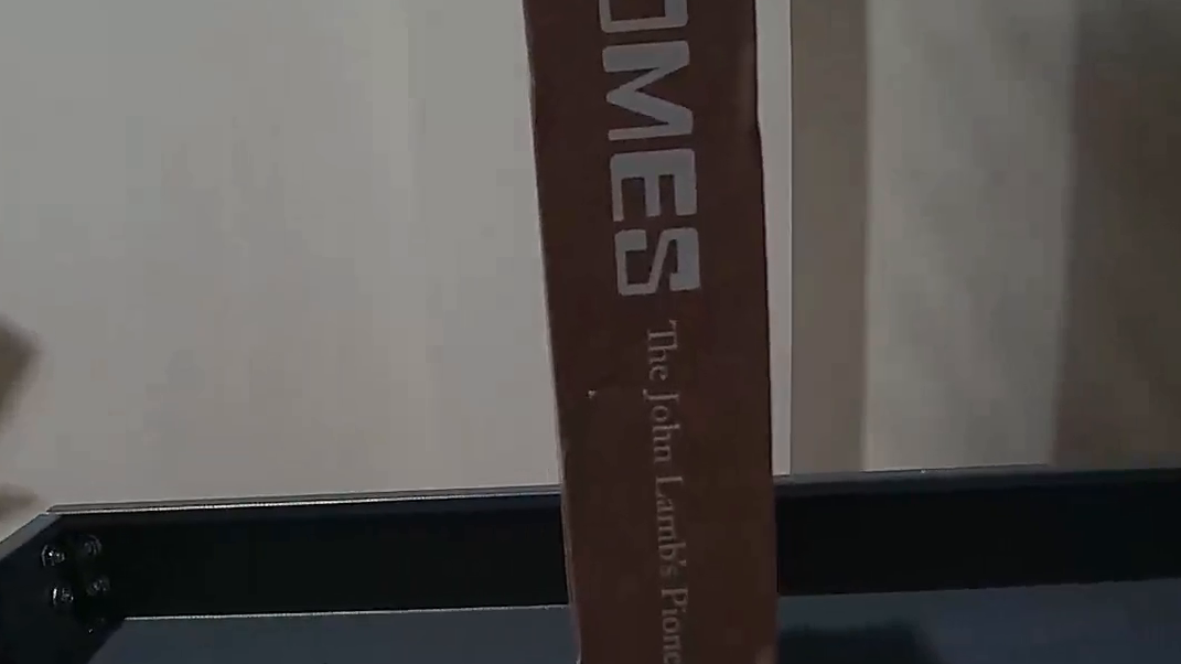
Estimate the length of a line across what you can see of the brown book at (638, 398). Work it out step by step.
True span ≈ 4.0 cm
Opposite edges: (559, 405), (770, 388)
Span in the image = √((770 - 559)² + (405 - 388)²) = 212 px
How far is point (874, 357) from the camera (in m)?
1.643
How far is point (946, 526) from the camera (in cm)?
45.9
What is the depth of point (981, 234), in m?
1.591
